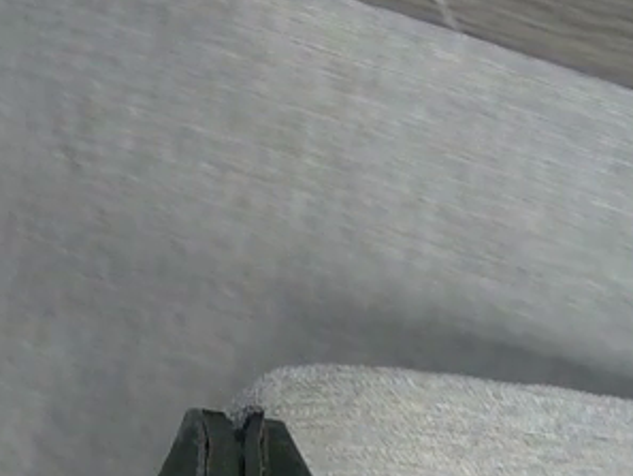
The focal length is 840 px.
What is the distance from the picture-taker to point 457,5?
201mm

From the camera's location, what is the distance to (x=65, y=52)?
193mm

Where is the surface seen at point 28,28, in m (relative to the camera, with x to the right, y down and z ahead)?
(-0.066, -0.048, 0.192)

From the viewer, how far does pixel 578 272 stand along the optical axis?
204mm

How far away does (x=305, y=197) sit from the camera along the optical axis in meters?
0.198

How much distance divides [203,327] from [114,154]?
0.045m

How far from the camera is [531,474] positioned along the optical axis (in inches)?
7.85

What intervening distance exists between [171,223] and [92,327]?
31mm

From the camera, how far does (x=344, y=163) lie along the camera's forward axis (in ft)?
0.653

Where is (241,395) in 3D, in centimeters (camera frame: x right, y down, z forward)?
(-1.8, 3.7, 19.6)

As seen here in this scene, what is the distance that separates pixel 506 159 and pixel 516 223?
15 mm

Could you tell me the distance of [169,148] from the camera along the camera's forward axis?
19.6cm

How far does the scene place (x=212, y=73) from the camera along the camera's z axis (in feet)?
0.644

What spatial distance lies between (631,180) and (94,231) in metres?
0.127

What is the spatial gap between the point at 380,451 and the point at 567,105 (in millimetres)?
92

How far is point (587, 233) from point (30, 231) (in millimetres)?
131

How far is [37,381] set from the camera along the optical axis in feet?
0.637

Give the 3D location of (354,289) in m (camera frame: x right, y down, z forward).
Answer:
(0.009, 0.012, 0.200)
